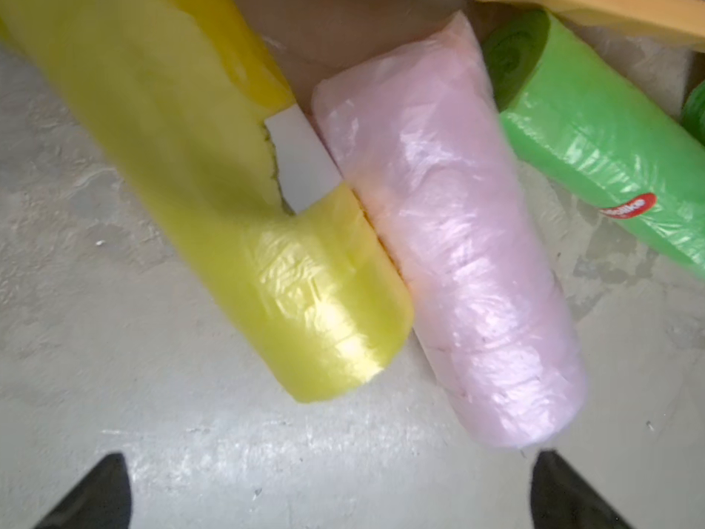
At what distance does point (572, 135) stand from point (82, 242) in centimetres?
15.5

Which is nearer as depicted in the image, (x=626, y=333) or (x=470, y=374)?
(x=470, y=374)

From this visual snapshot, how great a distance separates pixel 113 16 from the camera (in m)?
0.099

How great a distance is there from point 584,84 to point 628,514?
0.722ft

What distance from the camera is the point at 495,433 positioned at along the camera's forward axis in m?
0.183

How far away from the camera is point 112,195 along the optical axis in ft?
0.486

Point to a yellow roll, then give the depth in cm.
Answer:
(186, 145), 11.1 cm

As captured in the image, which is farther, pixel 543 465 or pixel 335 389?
pixel 335 389

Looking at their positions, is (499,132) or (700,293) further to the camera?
(700,293)

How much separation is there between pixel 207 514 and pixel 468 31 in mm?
175

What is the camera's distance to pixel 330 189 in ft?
0.429

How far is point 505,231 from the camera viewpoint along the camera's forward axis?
148 millimetres

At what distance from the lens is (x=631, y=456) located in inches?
10.48

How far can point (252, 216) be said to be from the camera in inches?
4.74

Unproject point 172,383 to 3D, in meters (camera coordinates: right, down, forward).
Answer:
(-0.060, 0.036, 0.171)

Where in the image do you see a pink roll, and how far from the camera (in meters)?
(453,237), 0.145 meters

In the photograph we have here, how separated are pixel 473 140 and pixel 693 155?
99 millimetres

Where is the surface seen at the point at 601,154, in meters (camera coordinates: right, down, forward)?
(0.082, -0.035, 0.164)

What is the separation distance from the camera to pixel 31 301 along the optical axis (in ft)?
0.485
